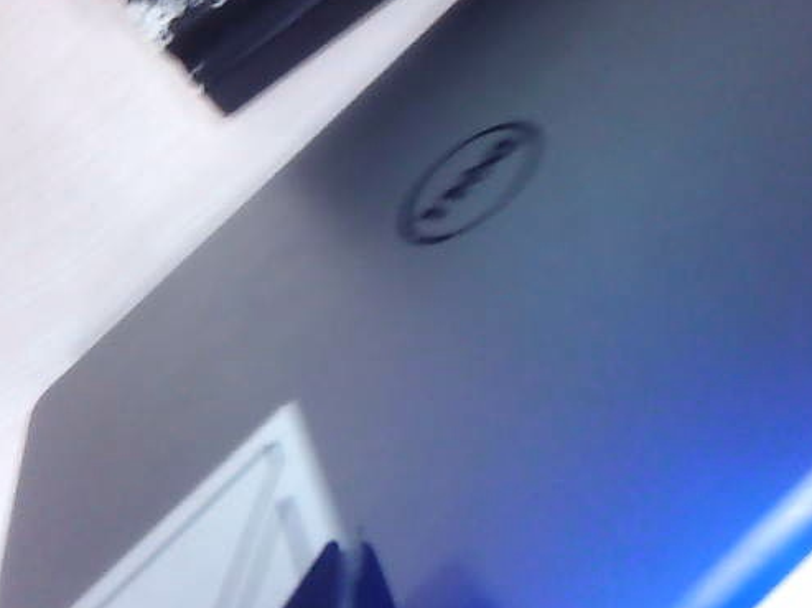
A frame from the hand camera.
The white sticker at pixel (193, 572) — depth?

It's roughly 5.8 inches from the lens.

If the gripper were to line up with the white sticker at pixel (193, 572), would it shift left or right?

That's left.

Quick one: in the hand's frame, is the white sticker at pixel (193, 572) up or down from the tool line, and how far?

Go 1.7 inches down.

